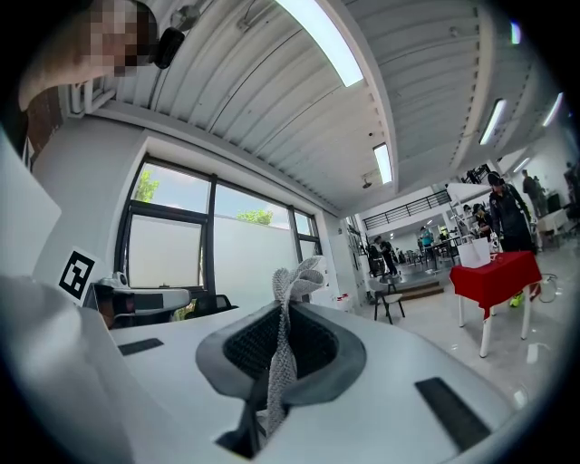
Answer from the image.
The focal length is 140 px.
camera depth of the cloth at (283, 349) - 8.5 centimetres
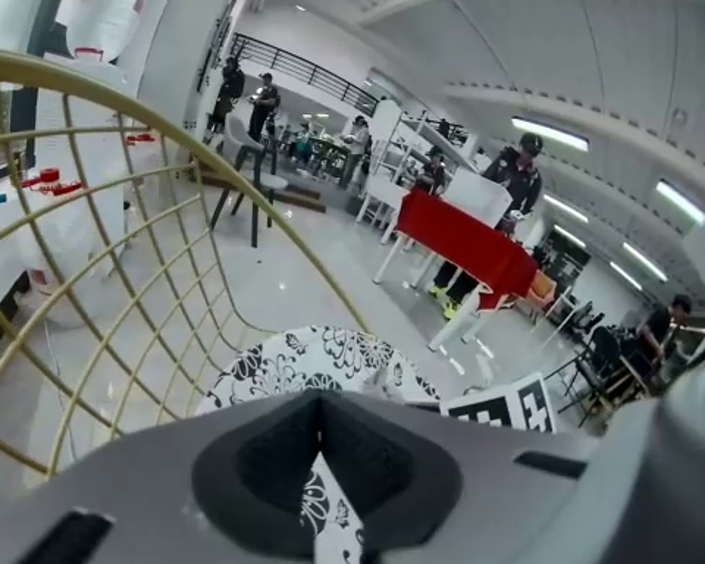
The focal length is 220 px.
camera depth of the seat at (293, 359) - 28.7 centimetres
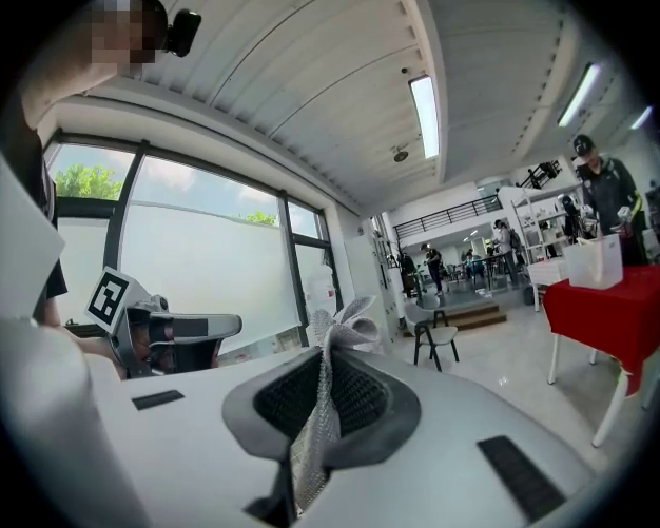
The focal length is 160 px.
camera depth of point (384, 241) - 312.7 centimetres
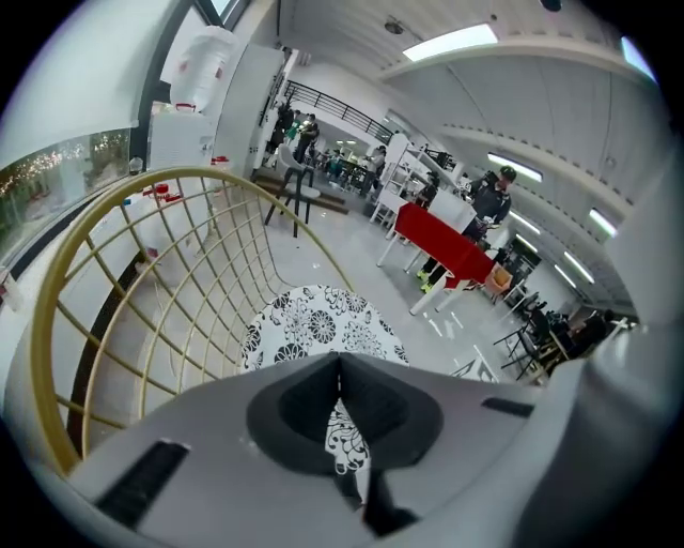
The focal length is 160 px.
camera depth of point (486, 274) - 126.4 centimetres
